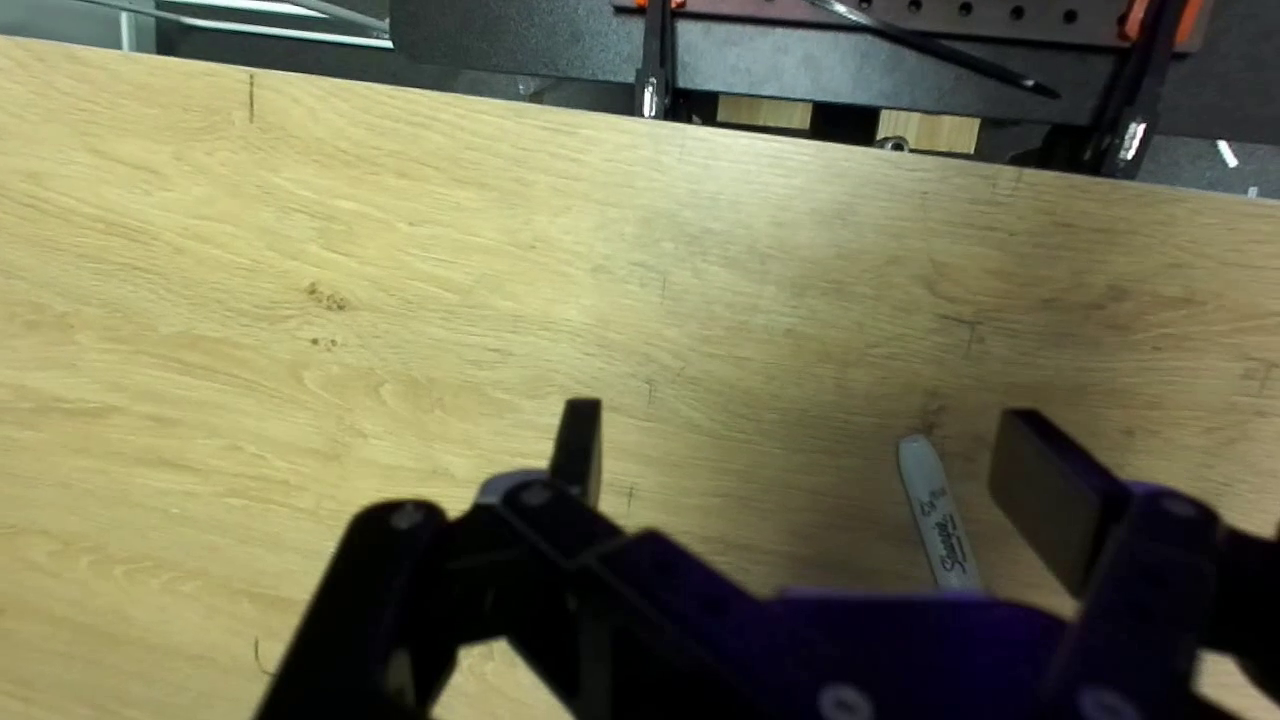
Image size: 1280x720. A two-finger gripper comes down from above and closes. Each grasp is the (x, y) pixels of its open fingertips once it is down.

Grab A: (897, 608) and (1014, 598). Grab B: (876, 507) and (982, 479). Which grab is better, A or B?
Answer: B

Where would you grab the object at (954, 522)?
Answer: [[889, 520], [977, 499]]

